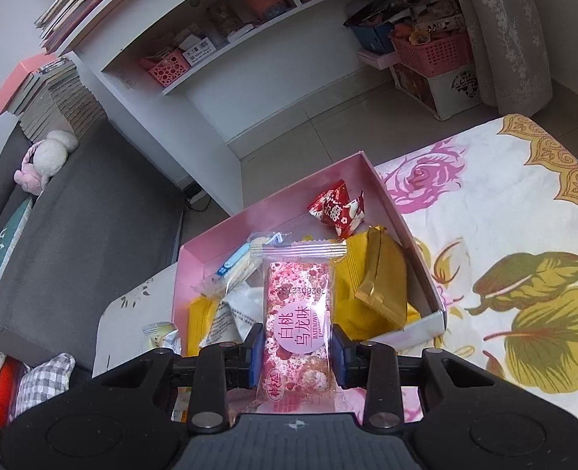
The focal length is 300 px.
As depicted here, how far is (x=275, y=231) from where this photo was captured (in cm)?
36.8

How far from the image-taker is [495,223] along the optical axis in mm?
232

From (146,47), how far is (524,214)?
1.03 m

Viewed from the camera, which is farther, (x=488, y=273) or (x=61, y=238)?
(x=61, y=238)

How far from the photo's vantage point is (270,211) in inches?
13.96

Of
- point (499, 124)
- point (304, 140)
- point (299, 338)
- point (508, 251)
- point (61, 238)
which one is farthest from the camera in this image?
point (304, 140)

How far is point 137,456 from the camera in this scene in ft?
0.13

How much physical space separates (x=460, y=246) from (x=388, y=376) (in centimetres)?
21.2

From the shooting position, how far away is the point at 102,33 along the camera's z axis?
1.524ft

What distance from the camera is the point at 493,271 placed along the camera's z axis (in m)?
0.21

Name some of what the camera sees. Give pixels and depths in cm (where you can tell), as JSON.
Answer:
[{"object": "pink box", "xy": [394, 219]}, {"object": "red candy", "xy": [337, 211], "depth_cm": 28.8}, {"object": "floral cloth", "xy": [521, 256], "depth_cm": 20.2}, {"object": "pink nougat packet", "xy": [297, 321], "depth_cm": 12.9}]

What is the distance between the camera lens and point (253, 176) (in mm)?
1112

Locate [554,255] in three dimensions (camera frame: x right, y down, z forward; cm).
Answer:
(22.7, 1.2, 18.5)

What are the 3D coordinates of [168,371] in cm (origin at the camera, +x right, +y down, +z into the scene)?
(-3.6, 3.9, 7.7)

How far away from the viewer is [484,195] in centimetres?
25.4

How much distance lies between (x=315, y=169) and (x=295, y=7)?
0.53 meters

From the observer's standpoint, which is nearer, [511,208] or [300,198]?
[511,208]

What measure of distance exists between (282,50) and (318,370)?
3.613ft
